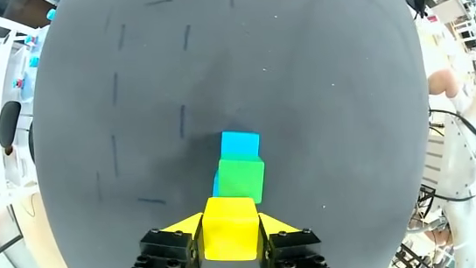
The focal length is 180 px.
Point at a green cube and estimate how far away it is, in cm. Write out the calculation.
Pixel: (241, 172)
Endpoints: (218, 176), (262, 180)
Span in the image = √((262 - 218)² + (180 - 176)²) = 44 px
Physical span ≈ 2.9 cm
Depth = focal length × physical span / span in the image = 180 × 2.9 / 44 = 11.9 cm
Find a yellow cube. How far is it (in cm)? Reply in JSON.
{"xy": [230, 220], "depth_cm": 9.5}
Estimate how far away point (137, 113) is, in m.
0.174
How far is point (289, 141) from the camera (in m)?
0.176
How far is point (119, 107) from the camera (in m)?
0.174
